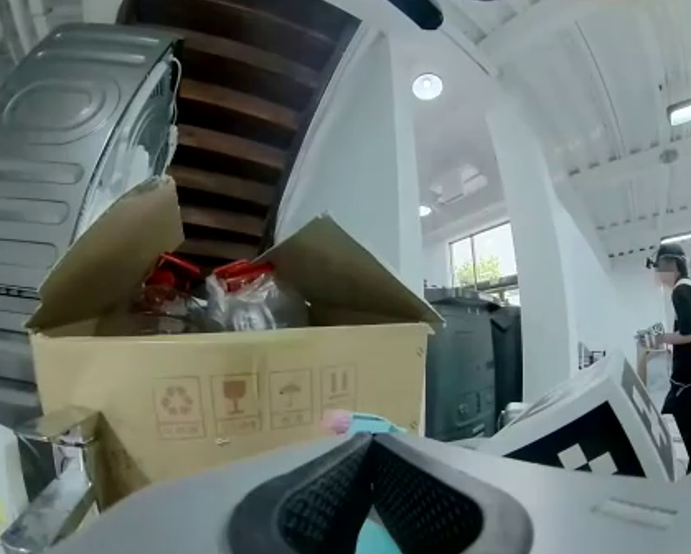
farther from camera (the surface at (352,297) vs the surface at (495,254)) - the surface at (495,254)
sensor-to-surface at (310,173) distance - 1.7 meters
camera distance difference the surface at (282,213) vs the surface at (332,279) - 1.8 meters
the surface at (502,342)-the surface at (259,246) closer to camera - the surface at (502,342)
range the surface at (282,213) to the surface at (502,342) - 2.0 meters
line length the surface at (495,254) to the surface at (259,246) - 6.0 meters
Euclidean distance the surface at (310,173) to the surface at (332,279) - 1.4 meters
